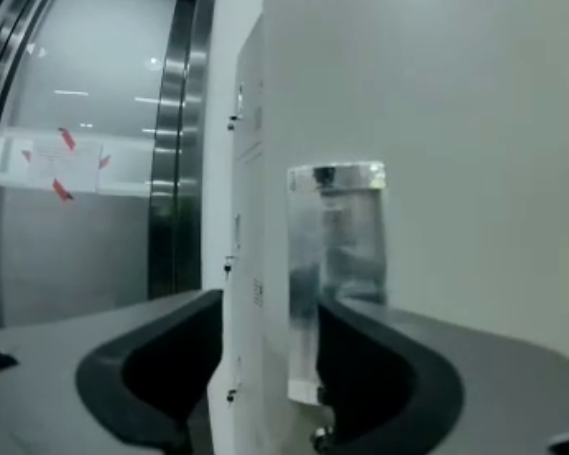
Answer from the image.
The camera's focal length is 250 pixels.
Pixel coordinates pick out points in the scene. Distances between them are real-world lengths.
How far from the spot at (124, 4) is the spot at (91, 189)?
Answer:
98.4cm
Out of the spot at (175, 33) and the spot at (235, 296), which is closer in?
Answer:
the spot at (235, 296)
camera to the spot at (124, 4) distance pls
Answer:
77.7cm
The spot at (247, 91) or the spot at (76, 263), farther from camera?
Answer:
the spot at (76, 263)
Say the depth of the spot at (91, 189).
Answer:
80.7cm
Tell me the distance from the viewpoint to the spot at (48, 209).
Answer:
73.3cm
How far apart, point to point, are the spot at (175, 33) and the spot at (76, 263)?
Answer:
113.6cm
